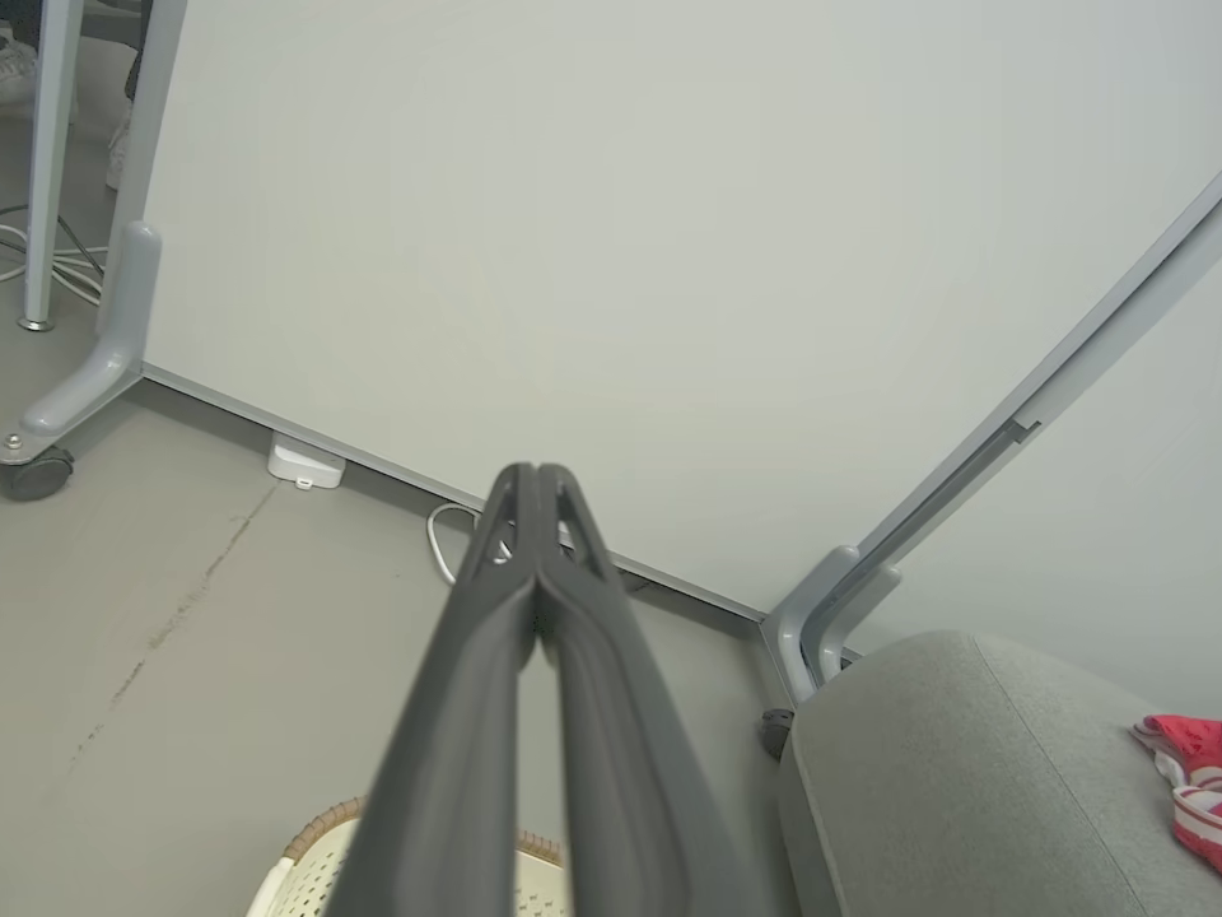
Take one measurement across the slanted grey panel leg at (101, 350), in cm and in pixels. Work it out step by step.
Actual size ≈ 24.4 cm
Edge pixels: (31, 460), (158, 263)
Size in the image = √((158 − 31)² + (460 − 263)²) = 234 px
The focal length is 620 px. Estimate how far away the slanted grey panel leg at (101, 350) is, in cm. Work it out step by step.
Distance = focal length × actual size / size in the image = 620 × 24.4 / 234 = 64.6 cm
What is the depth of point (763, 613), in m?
0.945
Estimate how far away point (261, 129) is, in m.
0.609
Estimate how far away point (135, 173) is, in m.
0.631
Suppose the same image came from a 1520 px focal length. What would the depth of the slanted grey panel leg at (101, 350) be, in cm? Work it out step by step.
Distance = focal length × actual size / size in the image = 1520 × 24.4 / 234 = 158.5 cm
